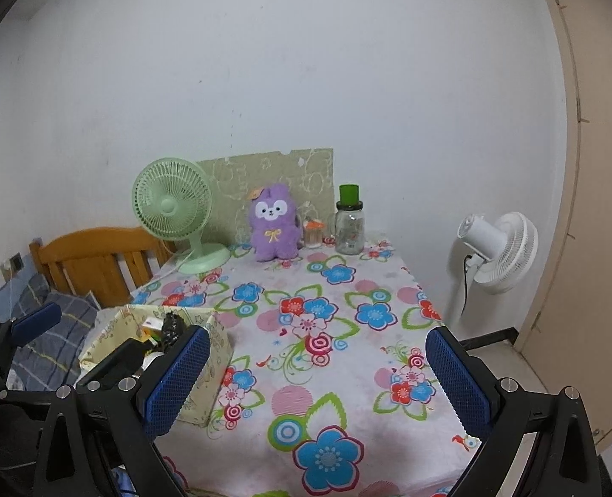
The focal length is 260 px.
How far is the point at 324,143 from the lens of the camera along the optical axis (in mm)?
723

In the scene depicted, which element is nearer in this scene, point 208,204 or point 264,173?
point 208,204

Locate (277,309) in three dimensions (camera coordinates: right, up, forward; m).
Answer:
(-0.058, -0.123, 0.518)

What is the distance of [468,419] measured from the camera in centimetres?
6.1

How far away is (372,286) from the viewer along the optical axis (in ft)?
1.841

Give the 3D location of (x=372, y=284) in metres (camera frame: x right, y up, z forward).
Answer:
(0.149, -0.081, 0.573)

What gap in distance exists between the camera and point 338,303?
0.518 meters

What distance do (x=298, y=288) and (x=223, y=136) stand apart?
19.54 inches

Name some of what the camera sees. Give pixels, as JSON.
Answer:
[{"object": "box", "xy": [205, 381]}]

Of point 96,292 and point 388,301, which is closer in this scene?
point 388,301

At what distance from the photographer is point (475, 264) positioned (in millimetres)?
713

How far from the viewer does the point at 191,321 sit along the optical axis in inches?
14.84

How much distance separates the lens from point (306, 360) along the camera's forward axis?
0.389 metres

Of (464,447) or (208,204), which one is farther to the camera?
(208,204)

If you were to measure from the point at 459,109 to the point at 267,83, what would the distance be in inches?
23.93

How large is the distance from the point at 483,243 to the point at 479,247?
2.0cm

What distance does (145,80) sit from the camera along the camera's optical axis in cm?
59.8

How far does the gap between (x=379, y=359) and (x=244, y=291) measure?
0.340 metres
